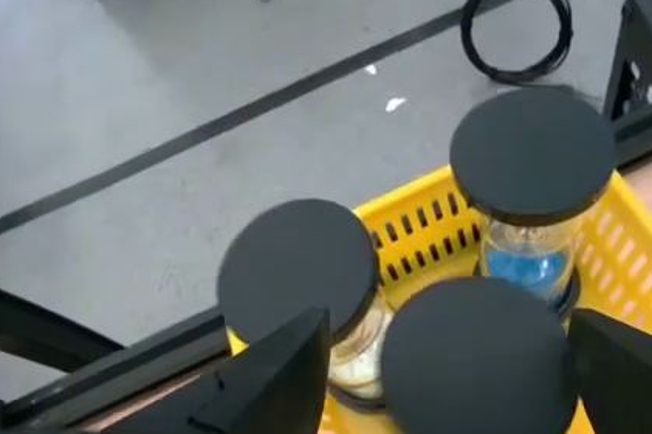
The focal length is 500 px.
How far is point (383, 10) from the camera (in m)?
1.761
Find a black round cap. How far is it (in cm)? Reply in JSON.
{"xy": [533, 138], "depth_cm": 13.9}
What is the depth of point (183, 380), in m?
0.237
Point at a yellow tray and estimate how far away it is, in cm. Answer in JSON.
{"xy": [648, 289], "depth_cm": 17.6}
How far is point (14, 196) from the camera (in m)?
1.705
